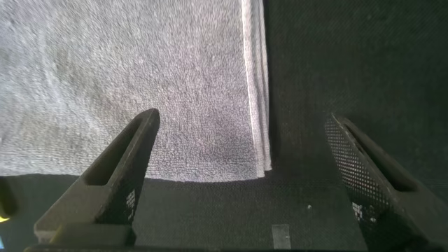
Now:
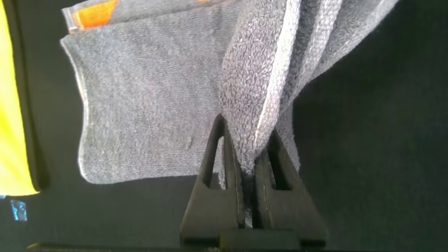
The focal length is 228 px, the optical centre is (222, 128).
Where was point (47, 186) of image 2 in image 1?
[15, 212]
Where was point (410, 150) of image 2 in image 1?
[433, 132]
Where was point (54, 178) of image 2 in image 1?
[20, 203]
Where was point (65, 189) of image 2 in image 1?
[34, 213]
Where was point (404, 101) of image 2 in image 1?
[422, 71]
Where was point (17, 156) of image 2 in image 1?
out of view
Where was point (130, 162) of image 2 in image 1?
hidden
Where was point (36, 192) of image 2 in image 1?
[3, 219]
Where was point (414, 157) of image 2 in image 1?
[438, 141]
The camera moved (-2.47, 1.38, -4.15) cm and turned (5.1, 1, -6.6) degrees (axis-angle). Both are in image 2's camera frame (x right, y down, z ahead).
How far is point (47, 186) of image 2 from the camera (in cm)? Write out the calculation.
Same point in image 1: (15, 212)
Lens distortion: small
With the camera's turn undone = (15, 212) rotated by (-5.1, -1, 6.6) degrees = (-9, 211)
Disparity in x = -9 - 47 = -56 px
Pixels from centre = -9 - 222 = -231 px
Depth = (focal length · move right - pixels from centre · move ahead) / disparity = (228 · (-2.47) - (-231) · (-4.15)) / (-56) = (-563.16 - 958.65) / (-56) = -1521.81 / (-56) = 27.2 cm
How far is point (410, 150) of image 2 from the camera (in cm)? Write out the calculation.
Same point in image 1: (433, 132)
Lens distortion: small
With the camera's turn undone = (433, 132) rotated by (-5.1, -1, 6.6) degrees = (425, 176)
Disparity in y = 176 - 150 = 26 px
Pixels from centre = 176 - 128 = 48 px
Depth = (focal length · move down - pixels from centre · move ahead) / disparity = (228 · 1.38 - 48 · (-4.15)) / 26 = (314.64 - (-199.2)) / 26 = 513.84 / 26 = 19.8 cm
